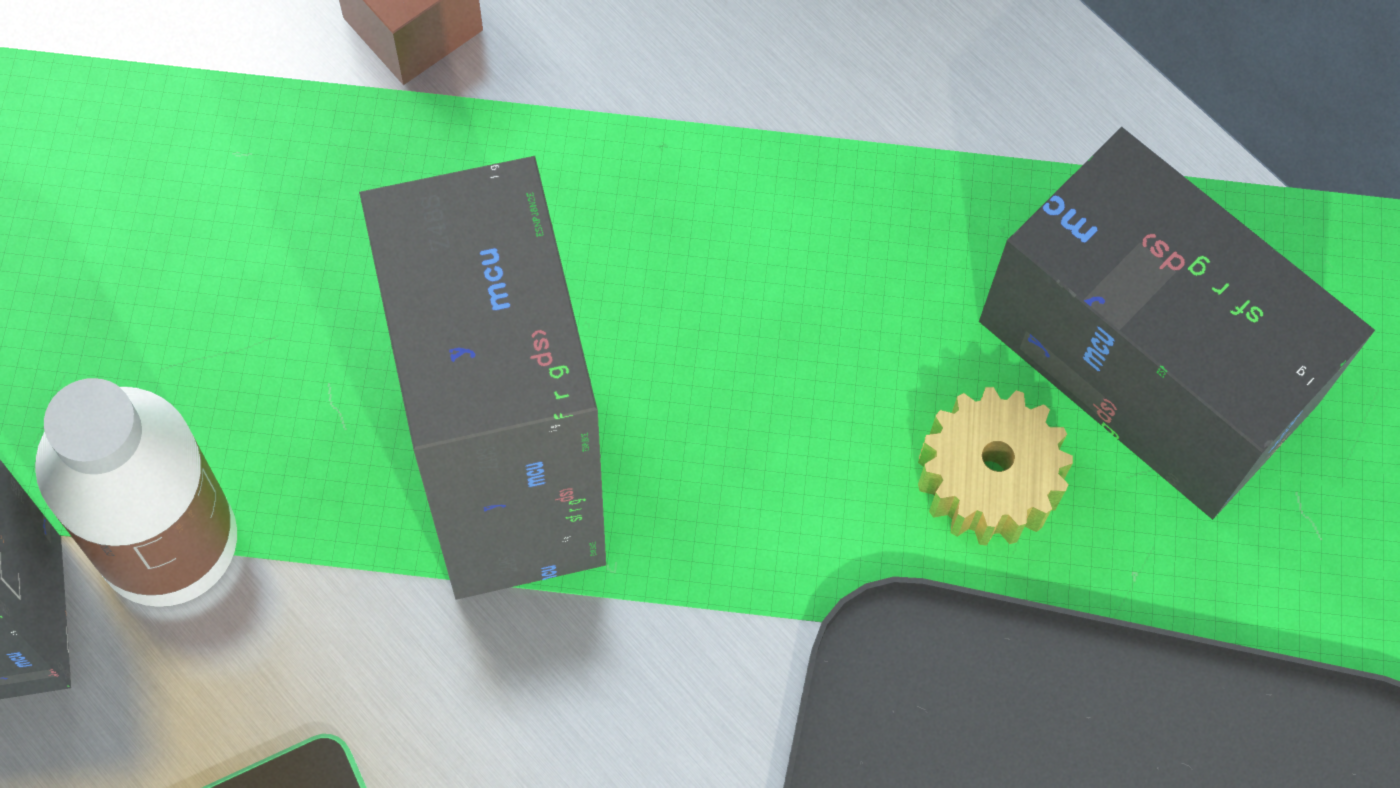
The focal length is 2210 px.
what is distance of the gear at 1005,446 to the camera
Report lengths in millimetres. Just the number. Answer: 862
Point 546,553 — depth? Report lengths in millimetres. Just the number. Answer: 828
In this picture, how far from the camera is the box at 1169,321? Report lengths in millimetres. Just the number. Answer: 820
Which is the closer of the two, the bottle at 135,492 or point 159,272? Answer: bottle at 135,492
camera to point 274,45 distance pls
Report lengths in millimetres. Just the number. Answer: 946
I want to know how far point 1146,558 is from the camera. Report lengths in millimetres. Just the number. Answer: 867
